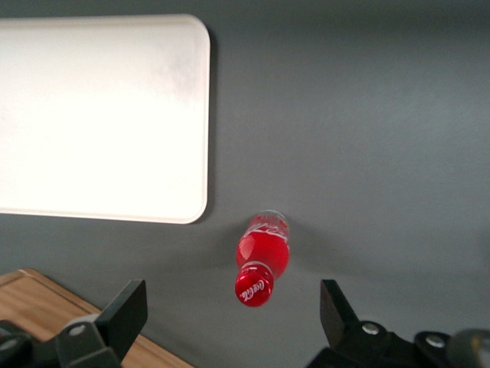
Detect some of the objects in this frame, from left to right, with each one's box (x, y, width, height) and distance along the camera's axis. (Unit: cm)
1. white tray: [0, 15, 210, 208], 40.6 cm
2. brown wooden board: [0, 269, 192, 99], 38.4 cm
3. red Coca-Cola bottle: [235, 210, 54, 97], 25.5 cm

